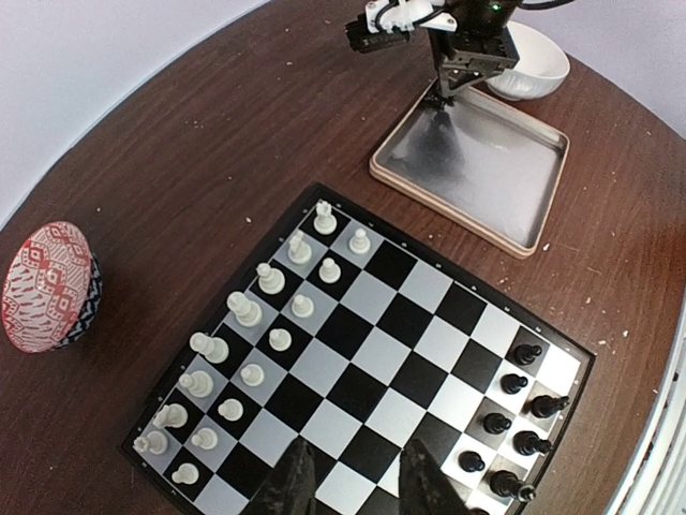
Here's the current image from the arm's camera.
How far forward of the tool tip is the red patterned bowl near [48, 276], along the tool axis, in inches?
~6.8 inches
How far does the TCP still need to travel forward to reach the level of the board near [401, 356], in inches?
~5.5 inches
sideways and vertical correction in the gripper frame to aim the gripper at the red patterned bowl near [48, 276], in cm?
Left: 29.9 centimeters, down: 3.0 centimeters
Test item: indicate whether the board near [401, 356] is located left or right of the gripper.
Right
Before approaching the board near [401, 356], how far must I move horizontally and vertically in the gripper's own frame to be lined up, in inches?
Right: 1.3 inches, down: 2.9 inches
